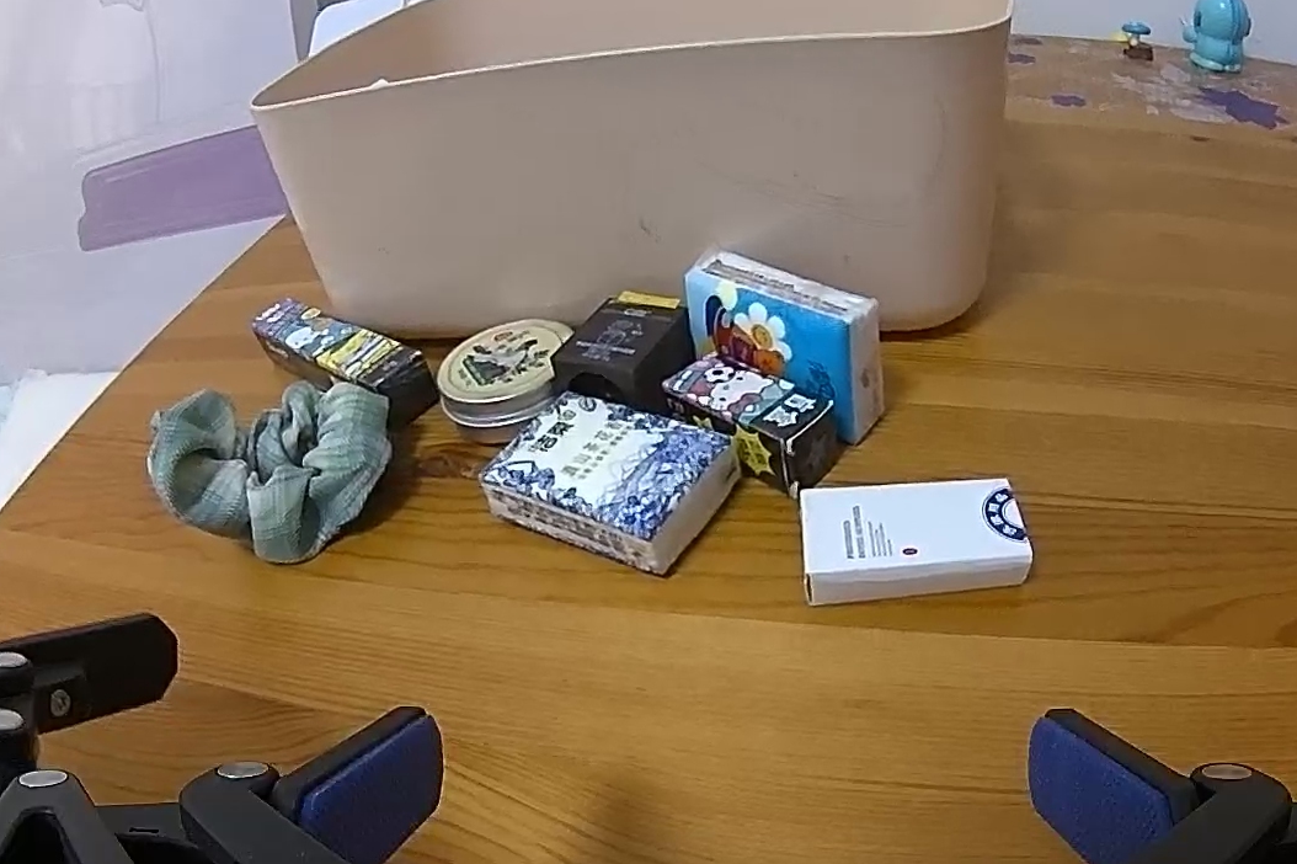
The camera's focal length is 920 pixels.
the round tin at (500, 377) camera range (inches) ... 12.1
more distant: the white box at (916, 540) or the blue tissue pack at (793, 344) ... blue tissue pack
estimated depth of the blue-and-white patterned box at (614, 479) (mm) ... 257
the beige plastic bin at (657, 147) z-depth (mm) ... 280
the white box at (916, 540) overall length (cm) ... 6.0
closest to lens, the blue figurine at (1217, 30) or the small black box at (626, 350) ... small black box
